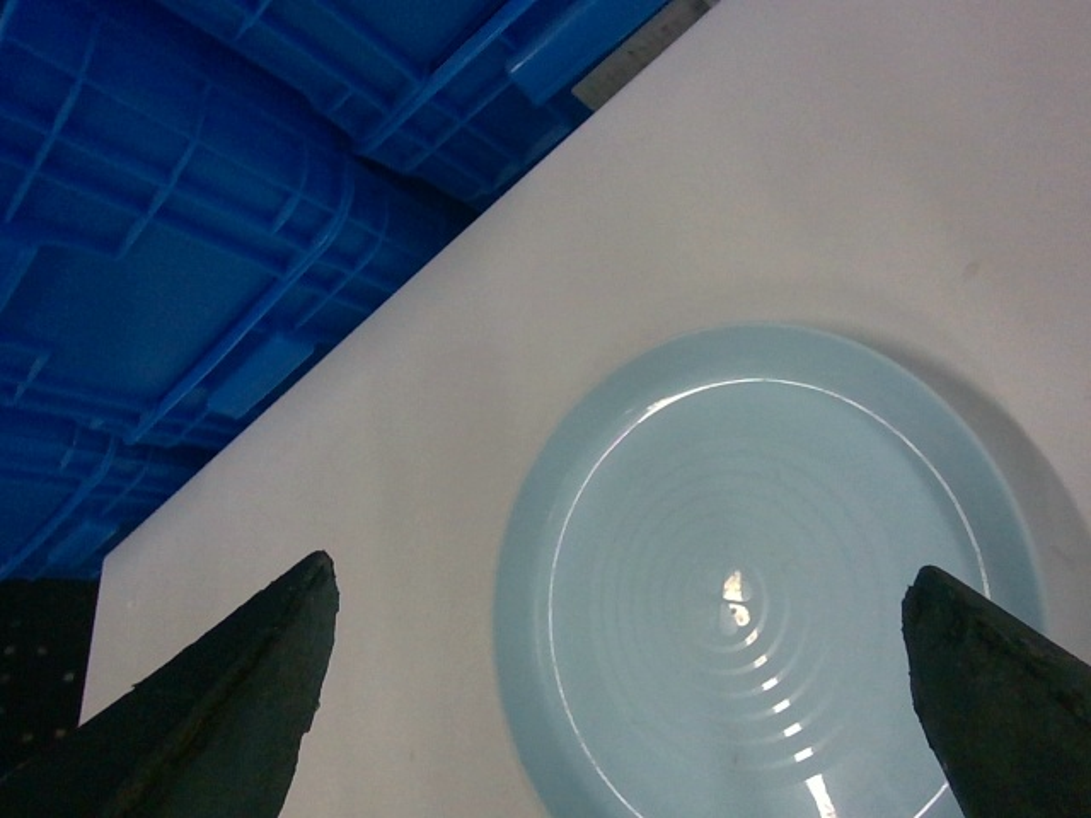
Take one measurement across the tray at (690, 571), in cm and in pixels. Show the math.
True size ≈ 19.7 cm
Endpoints: (498, 571), (1033, 571)
Size in pixels = 1033 - 498 = 535 px
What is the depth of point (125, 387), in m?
0.469
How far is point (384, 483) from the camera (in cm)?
38.7
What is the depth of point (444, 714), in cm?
30.7
